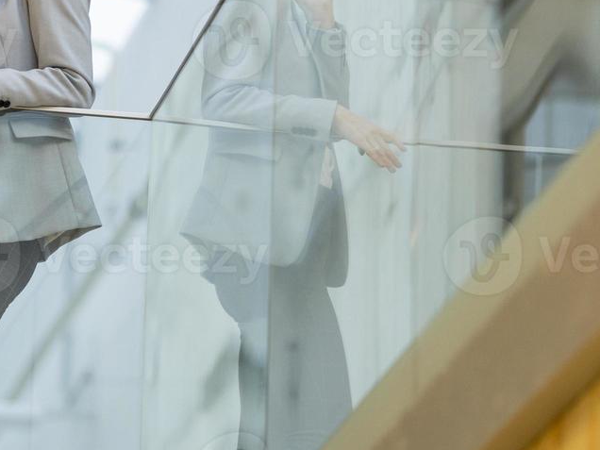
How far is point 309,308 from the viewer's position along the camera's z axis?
7.34 m

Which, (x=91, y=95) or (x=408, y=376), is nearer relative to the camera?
(x=408, y=376)

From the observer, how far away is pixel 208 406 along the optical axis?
8.45 m

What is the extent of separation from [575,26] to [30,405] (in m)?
4.00

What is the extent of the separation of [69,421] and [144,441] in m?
0.16

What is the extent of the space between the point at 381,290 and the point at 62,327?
268 centimetres

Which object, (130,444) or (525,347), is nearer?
(525,347)

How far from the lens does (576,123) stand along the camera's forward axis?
513 centimetres

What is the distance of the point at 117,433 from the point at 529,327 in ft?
13.6

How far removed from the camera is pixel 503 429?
528 centimetres

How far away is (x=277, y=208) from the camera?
7.80m

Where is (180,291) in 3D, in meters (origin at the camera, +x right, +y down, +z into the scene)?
(-0.25, 0.14, 9.01)

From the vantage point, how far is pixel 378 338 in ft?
21.4

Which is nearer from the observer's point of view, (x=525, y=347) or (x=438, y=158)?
(x=525, y=347)

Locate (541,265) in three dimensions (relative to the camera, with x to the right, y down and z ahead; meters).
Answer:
(0.28, 0.05, 5.10)

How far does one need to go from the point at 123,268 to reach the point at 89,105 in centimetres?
36

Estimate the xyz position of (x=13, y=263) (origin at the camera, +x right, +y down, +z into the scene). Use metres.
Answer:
(-0.60, 0.08, 9.10)

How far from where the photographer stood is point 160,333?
9.16 metres

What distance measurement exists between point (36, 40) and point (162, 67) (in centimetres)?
1114

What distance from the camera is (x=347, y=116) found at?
707 centimetres

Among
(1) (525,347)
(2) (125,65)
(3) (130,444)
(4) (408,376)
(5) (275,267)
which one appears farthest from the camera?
(2) (125,65)

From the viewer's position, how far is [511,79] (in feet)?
18.4

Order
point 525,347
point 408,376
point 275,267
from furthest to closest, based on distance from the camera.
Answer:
point 275,267 → point 408,376 → point 525,347
